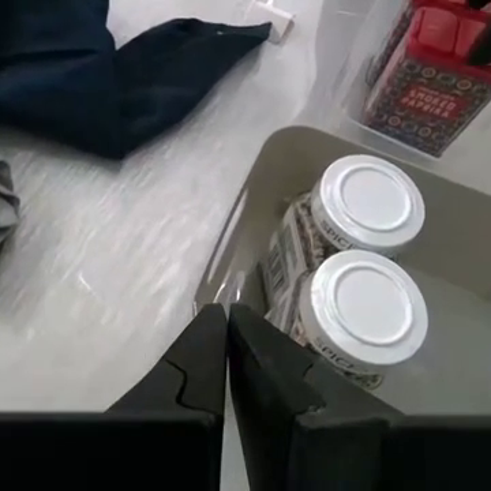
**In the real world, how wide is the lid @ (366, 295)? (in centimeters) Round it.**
Roughly 4cm.

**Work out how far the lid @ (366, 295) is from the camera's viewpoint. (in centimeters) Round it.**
Roughly 16cm.

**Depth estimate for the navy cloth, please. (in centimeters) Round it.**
Roughly 29cm.

